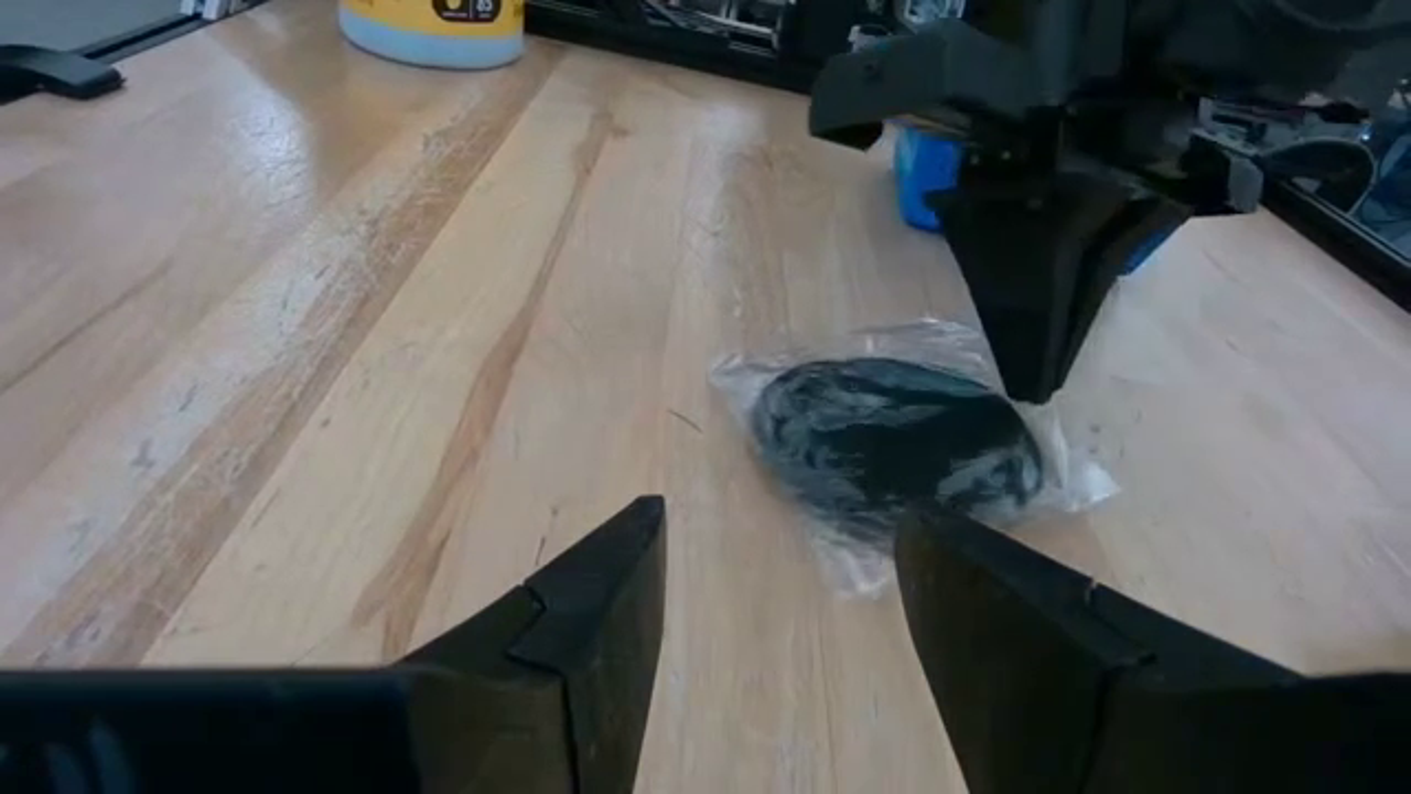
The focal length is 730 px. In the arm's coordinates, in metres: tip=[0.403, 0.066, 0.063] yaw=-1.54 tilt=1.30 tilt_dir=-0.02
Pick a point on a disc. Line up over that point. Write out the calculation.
Disc: at (896, 437)
Going straight down, the gripper lands at: (704, 746)
Error right in the picture ≈ 0.056 m
Error up in the picture ≈ 0.096 m
Picture right, in the arm's axes = (cos(yaw), sin(yaw)) = (cos(-1.54), sin(-1.54)) = (0.031, -1.000)
Picture up, in the arm's axes = (-sin(yaw), cos(yaw)) = (1.000, 0.031)
Move = error right × picture right + error up × picture up = 0.056 × (0.031, -1.000) + 0.096 × (1.000, 0.031) = (0.098, -0.053) m
Target = tip + move = (0.403, 0.066) + (0.098, -0.053) = (0.501, 0.013) m
Distance to move = √(0.098² + (-0.053)²) = 0.111 m
Lined up to begin with (within 0.02 m)? 0.111 ≥ 0.02, so no
